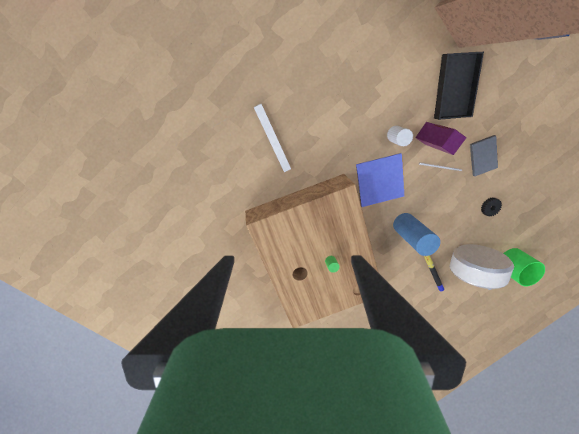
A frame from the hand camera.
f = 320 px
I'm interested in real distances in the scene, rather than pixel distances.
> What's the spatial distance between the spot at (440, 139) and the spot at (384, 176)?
9 cm
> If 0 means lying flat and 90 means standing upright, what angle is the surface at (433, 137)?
90°
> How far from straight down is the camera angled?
25°
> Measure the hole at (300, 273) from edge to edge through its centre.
2 cm
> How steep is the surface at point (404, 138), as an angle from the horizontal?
0°
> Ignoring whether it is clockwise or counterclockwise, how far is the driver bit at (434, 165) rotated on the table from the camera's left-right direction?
10°
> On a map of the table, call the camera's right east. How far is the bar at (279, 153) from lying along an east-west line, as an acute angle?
66°
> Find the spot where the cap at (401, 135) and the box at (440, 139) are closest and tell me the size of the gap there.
2 cm
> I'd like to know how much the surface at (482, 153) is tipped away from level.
0°
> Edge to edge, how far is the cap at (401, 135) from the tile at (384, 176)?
2 cm
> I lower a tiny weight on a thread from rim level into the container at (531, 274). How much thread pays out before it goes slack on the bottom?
4 cm
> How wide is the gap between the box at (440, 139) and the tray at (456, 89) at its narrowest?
1 cm
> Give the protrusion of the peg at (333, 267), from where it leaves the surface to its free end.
2 cm
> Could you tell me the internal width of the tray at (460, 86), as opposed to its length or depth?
5 cm
